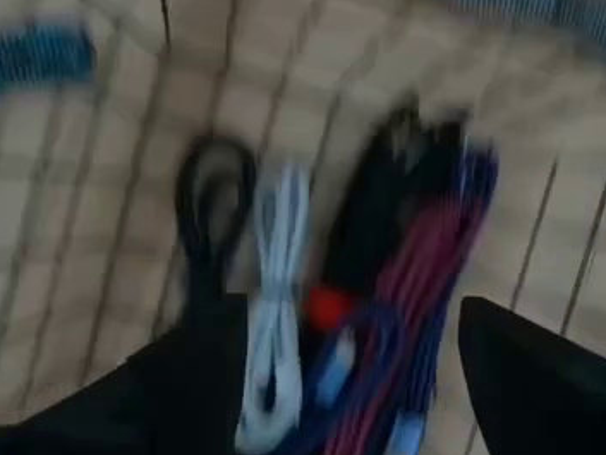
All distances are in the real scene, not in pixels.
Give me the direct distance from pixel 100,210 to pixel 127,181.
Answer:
17mm
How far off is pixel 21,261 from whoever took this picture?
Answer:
237mm
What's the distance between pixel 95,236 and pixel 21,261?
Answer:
32mm
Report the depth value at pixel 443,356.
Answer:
269mm
